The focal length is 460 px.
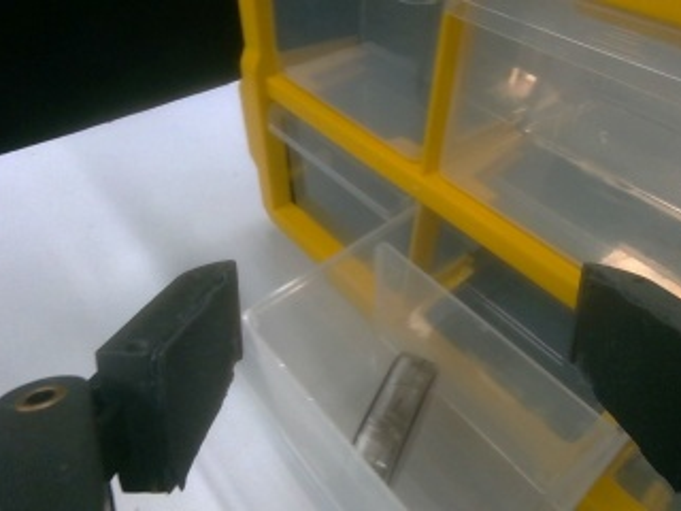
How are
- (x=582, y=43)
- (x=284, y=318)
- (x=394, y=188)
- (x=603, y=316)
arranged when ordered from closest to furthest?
(x=603, y=316) < (x=582, y=43) < (x=284, y=318) < (x=394, y=188)

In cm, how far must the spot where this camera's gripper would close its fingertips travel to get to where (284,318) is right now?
8.5

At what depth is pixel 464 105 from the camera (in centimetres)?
17.5

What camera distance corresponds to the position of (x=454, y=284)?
227 millimetres

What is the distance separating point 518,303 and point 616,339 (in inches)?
5.23

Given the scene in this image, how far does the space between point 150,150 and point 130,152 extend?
0.016 meters

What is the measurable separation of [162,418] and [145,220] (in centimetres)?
32.0

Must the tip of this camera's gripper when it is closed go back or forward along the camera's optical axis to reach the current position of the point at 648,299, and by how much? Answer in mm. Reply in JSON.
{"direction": "back", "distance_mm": 37}

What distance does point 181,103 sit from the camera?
47.3cm

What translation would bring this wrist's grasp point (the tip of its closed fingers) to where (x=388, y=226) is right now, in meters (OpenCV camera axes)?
(0.007, -0.019, 0.094)

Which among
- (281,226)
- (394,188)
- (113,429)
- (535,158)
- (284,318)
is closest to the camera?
(113,429)

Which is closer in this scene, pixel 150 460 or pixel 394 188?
pixel 150 460

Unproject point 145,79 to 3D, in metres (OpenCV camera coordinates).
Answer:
(-0.190, -0.172, 0.461)

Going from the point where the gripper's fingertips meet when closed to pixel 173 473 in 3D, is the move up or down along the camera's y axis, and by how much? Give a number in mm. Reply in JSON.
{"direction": "down", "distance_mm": 25}

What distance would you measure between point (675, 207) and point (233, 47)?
0.462 metres

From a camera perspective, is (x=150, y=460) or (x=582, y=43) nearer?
(x=150, y=460)

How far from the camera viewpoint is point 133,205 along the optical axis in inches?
14.49

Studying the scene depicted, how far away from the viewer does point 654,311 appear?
0.071 meters

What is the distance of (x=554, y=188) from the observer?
0.162 metres

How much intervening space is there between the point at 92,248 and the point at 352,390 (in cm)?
21.5

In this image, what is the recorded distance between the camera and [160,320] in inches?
2.80

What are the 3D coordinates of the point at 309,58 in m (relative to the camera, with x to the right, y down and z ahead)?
(-0.016, -0.101, 0.239)

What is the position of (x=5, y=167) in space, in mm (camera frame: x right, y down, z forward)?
(-282, -75, 402)

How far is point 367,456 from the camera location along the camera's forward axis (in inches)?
6.90

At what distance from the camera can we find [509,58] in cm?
15.2

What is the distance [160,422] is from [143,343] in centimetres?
1.1

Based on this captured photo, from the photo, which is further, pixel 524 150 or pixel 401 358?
pixel 401 358
